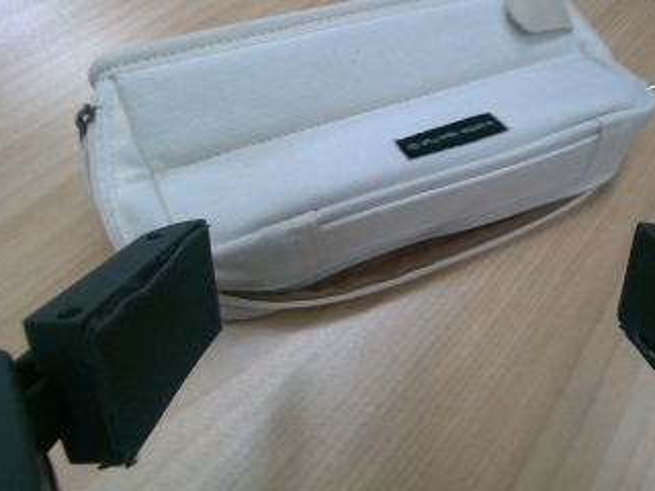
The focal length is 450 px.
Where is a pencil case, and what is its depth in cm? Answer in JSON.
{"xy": [367, 154], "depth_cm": 14.9}
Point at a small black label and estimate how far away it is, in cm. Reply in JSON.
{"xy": [451, 134], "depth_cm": 15.6}
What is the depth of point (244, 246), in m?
0.134
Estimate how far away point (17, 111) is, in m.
0.195
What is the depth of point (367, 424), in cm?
15.2
